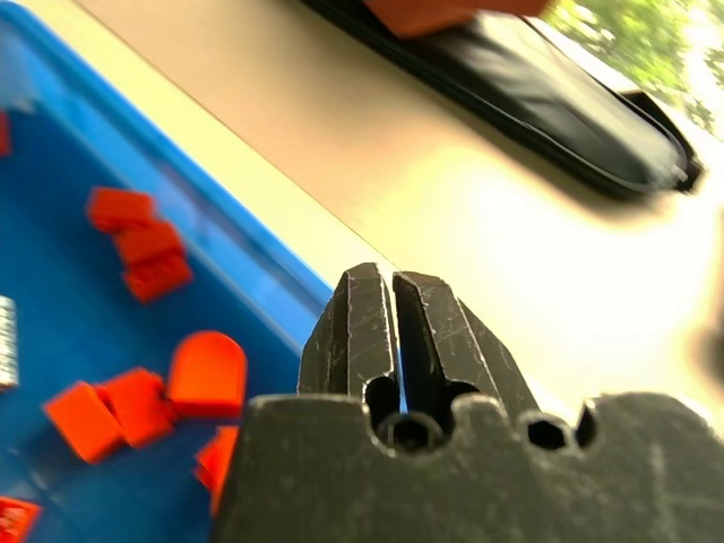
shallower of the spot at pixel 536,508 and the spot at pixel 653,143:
spot at pixel 536,508
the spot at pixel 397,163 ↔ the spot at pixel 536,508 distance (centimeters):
31.5
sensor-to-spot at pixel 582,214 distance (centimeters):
36.2
